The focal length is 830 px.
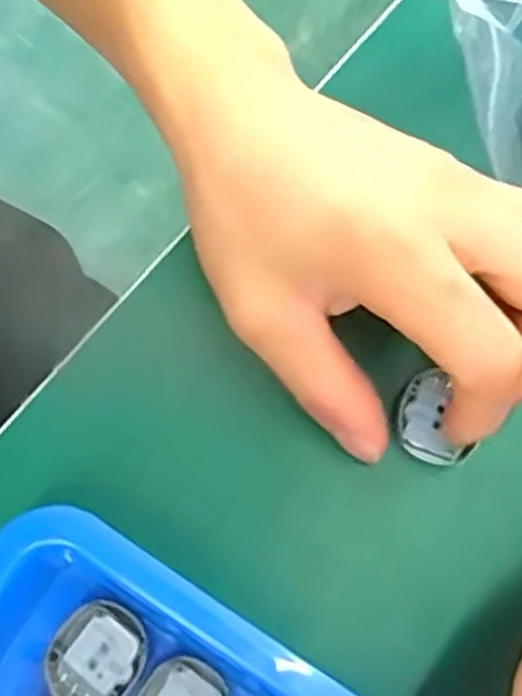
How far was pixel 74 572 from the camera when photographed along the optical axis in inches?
9.64

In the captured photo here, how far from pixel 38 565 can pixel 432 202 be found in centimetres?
15.1

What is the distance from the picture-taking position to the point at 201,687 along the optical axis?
0.24 m

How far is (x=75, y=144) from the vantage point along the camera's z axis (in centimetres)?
110.0

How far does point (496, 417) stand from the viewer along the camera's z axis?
0.756 ft

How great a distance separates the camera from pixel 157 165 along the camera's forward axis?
41.79 inches

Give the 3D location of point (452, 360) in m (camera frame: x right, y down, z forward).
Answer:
(0.048, 0.002, 0.215)

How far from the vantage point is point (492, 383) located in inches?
8.44

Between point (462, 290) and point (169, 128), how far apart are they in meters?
0.10

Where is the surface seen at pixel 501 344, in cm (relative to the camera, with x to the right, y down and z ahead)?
(6.0, -0.2, 21.3)

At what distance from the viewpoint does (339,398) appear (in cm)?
24.2

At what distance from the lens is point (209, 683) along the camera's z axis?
23.9cm

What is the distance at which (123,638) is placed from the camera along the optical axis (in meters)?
0.24

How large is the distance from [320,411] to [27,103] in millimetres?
1003

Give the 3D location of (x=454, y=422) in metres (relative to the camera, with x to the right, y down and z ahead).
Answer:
(0.053, 0.019, 0.233)

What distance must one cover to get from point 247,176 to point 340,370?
0.201 feet
